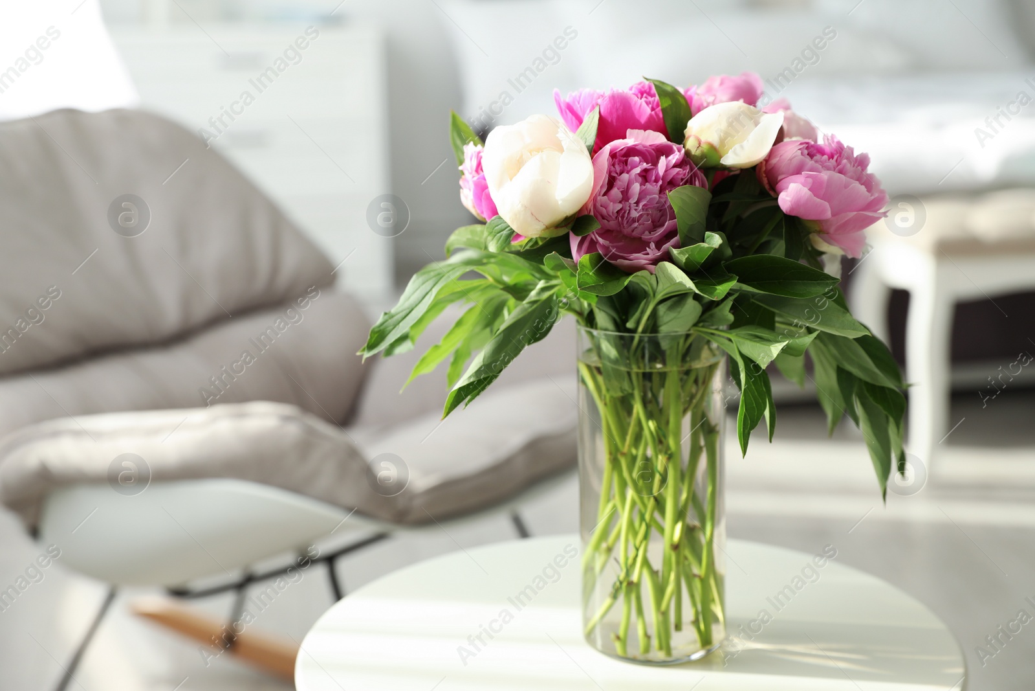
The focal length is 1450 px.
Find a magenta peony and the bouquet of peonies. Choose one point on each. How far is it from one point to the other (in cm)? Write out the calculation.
Magenta peony: at (636, 200), depth ≈ 100.4 cm
Bouquet of peonies: at (660, 314), depth ≈ 106.4 cm
Gap in the image plane ≈ 8.1 cm
Depth gap = 106.4 − 100.4 = 6.0 cm
Straight-line distance = √(gap in the image plane² + depth gap²) = √(8.1² + 6.0²) = 10.1 cm
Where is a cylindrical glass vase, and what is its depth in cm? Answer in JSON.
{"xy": [653, 495], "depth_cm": 109.6}
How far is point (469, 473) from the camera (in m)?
1.63
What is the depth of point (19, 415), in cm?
163.0
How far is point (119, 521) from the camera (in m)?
1.53
